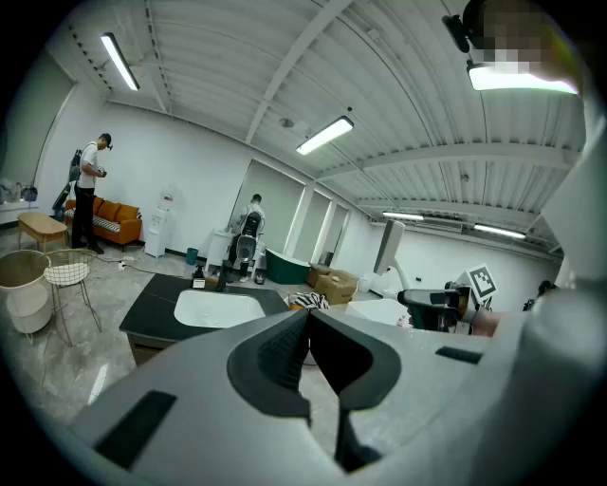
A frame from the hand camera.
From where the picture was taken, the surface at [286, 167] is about 329cm away.
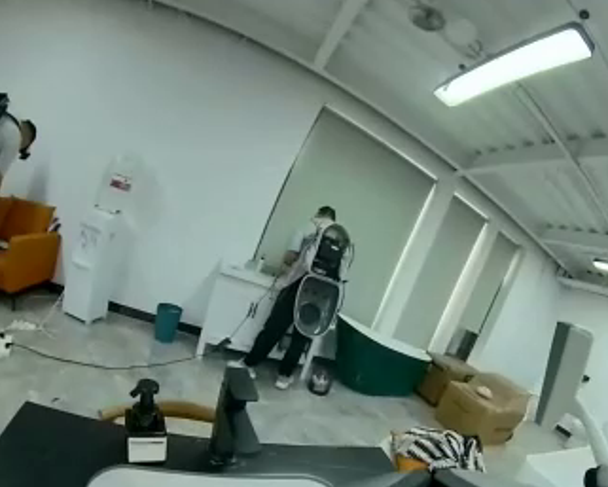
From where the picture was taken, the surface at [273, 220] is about 297cm away.
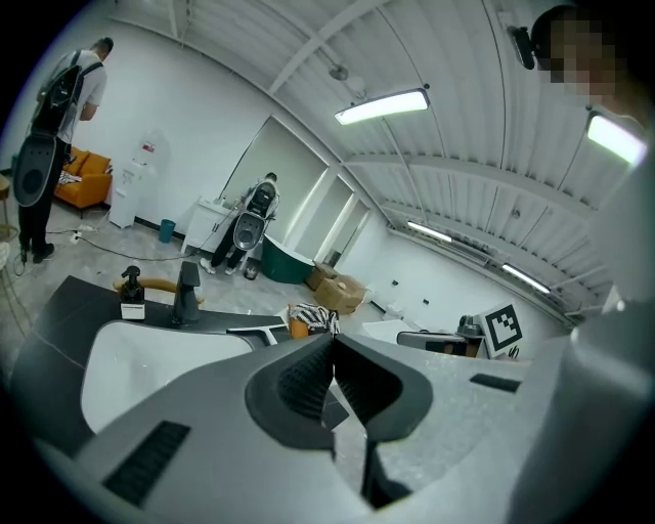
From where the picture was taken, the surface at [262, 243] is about 253cm away.
